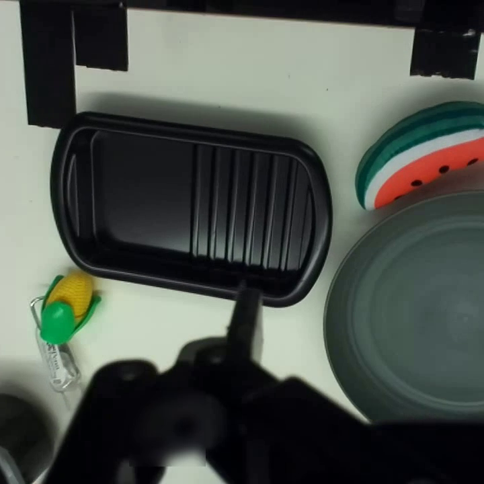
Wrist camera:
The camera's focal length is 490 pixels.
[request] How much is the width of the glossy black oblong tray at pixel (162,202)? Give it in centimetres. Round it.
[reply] approx. 15 centimetres
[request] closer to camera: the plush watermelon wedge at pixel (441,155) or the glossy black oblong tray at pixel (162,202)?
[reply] the plush watermelon wedge
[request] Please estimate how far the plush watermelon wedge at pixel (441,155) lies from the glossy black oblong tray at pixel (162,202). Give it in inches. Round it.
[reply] approx. 10 inches
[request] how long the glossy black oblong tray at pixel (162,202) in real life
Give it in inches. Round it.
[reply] approx. 10 inches
